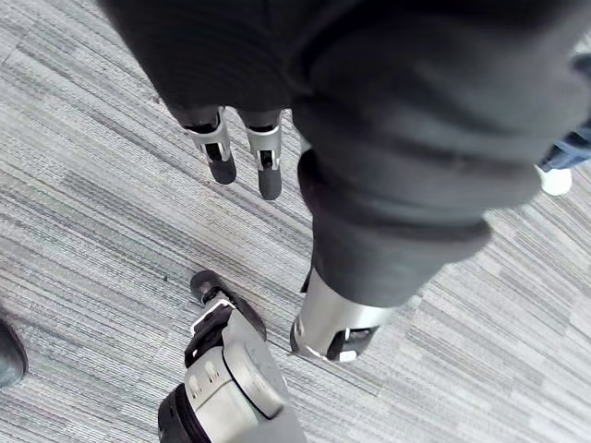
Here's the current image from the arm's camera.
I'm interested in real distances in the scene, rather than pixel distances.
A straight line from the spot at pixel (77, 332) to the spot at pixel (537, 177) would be 68.2 cm long.
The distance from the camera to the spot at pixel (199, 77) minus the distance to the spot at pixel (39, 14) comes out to -44.3 cm.
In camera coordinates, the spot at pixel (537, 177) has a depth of 6.7 cm.
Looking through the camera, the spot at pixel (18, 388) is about 49.3 cm away.
